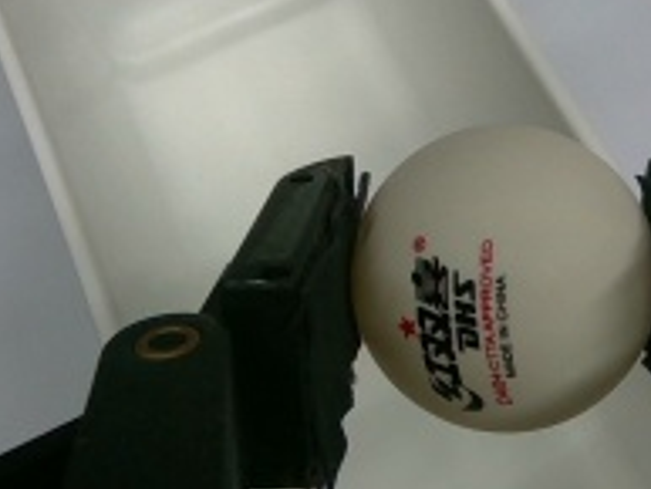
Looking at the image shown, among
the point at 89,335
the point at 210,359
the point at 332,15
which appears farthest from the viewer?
the point at 332,15

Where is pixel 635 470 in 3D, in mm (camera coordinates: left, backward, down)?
(-84, -193, 62)

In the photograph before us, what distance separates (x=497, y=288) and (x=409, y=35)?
0.157 m

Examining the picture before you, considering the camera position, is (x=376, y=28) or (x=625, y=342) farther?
(x=376, y=28)

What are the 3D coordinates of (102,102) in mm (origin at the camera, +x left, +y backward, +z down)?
(72, -250, -47)

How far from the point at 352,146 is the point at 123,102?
7.9 centimetres

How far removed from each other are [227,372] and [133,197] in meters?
0.183

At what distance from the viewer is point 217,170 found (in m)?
0.246

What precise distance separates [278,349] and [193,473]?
0.85 inches

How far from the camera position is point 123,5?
0.834ft

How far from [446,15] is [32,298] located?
0.509 feet

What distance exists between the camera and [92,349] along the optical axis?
23.5 centimetres

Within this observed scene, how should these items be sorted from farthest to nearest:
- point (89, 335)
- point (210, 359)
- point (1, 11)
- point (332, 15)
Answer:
point (332, 15)
point (89, 335)
point (1, 11)
point (210, 359)

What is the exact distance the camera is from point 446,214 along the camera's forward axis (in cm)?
8.6

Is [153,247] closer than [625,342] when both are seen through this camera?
No

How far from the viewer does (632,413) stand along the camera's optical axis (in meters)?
0.196

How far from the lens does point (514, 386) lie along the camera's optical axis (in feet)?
0.273

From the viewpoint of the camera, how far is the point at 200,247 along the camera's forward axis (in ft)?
0.780

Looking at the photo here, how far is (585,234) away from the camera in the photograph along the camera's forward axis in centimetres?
8.4

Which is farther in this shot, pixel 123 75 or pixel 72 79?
pixel 123 75

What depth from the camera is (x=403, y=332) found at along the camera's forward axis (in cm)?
8.7

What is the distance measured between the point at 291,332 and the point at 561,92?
82 mm

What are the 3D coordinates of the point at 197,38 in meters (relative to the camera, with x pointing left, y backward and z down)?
(0.044, -0.262, -0.072)
